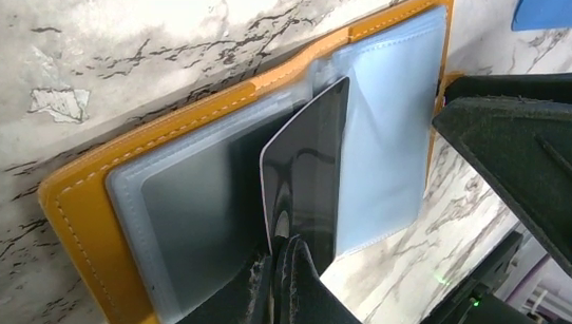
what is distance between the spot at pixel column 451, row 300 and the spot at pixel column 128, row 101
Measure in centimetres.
34.5 centimetres

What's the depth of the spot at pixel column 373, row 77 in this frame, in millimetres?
160 millimetres

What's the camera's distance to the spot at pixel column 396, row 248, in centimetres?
25.2 centimetres

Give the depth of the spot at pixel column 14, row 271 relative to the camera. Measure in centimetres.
10.6 centimetres

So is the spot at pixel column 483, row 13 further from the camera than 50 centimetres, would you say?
nope

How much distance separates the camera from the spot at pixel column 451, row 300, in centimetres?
37.5 centimetres

